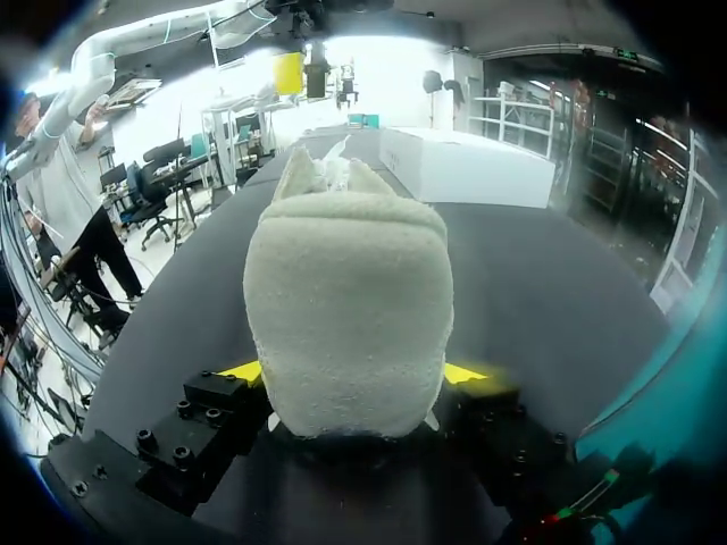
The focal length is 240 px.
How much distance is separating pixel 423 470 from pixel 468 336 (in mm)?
97

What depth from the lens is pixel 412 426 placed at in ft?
0.250

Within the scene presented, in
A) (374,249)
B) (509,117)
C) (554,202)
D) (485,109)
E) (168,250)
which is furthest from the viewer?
(485,109)

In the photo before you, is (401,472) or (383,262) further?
(401,472)

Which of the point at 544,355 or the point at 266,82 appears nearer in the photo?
the point at 544,355

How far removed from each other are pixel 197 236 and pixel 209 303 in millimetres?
187

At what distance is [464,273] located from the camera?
0.688 feet

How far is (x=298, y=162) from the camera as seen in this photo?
9.8 centimetres

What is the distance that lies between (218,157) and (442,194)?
6.656 feet

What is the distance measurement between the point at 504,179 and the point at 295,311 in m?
0.412

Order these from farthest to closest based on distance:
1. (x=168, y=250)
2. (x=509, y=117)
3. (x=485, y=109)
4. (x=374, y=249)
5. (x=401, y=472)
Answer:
(x=485, y=109), (x=509, y=117), (x=168, y=250), (x=401, y=472), (x=374, y=249)

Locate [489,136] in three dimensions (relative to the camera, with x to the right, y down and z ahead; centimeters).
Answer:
(263.2, -274.1, 360.8)

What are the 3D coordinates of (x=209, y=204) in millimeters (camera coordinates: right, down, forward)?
(-1250, -607, 1721)

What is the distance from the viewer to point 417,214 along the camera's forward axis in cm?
6.4

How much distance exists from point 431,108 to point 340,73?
340.2cm

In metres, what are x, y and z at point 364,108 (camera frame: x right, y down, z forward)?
(0.155, -3.040, 3.594)

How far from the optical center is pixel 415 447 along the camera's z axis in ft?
0.307

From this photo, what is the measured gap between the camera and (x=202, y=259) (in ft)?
0.845

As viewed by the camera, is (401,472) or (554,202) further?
(554,202)

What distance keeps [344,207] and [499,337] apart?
5.97 inches

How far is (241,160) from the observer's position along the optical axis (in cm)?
313.7

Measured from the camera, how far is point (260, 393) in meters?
0.085

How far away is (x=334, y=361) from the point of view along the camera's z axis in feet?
0.219
